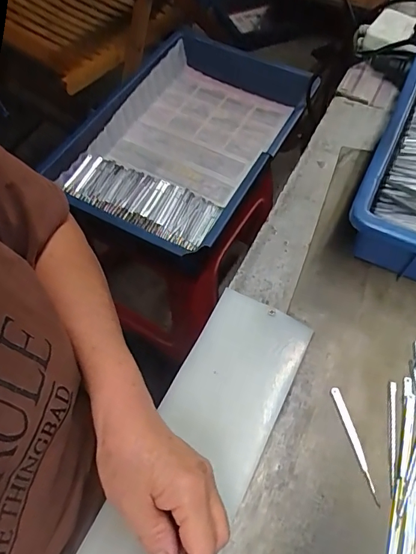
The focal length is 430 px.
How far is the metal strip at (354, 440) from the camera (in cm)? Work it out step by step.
Edge pixels: (332, 387), (379, 505)
True size ~ 10.7 cm
Apparent size = sqrt((379 - 332)**2 + (505 - 387)**2) = 127 px
Distance = focal length * true size / apparent size = 430 * 10.7 / 127 = 36.2 cm
